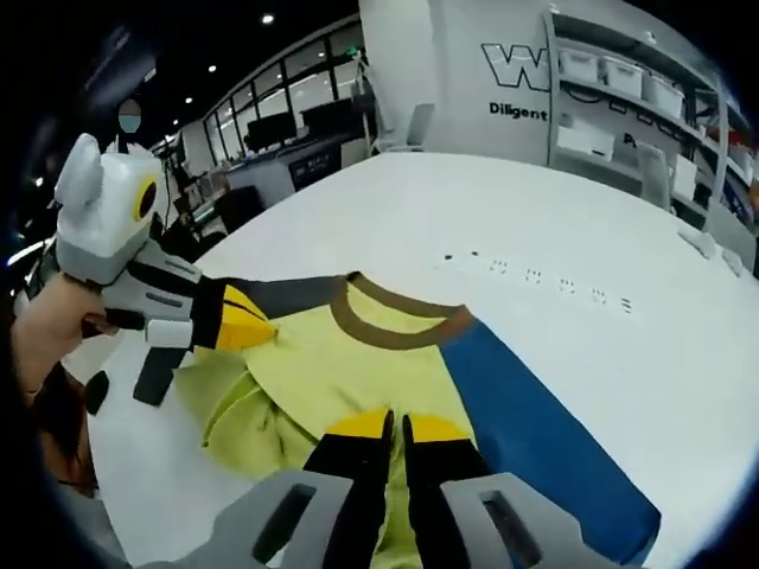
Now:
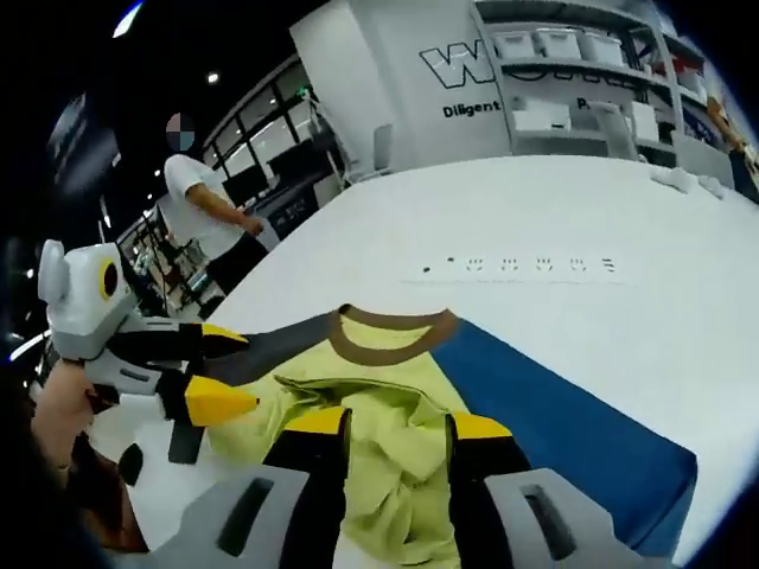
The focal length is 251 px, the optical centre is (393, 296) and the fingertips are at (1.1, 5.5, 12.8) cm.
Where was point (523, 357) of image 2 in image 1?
[531, 375]
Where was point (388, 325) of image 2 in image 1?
[398, 306]
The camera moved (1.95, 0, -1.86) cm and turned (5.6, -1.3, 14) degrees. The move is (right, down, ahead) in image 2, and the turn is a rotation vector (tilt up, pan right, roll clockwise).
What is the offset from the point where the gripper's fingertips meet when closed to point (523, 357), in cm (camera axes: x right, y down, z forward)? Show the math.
In image 1: (531, 375)
Lens distortion: too large to triangulate
Depth by eye ≈ 17.8 cm
Right of the camera ≈ 10.5 cm
Down from the camera ≈ 4.9 cm
From the fingertips = (right, down, depth) - fingertips = (10.5, 4.9, 17.8) - (1.1, 5.5, 12.8) = (9.4, -0.6, 5.0) cm
Between the fingers? no
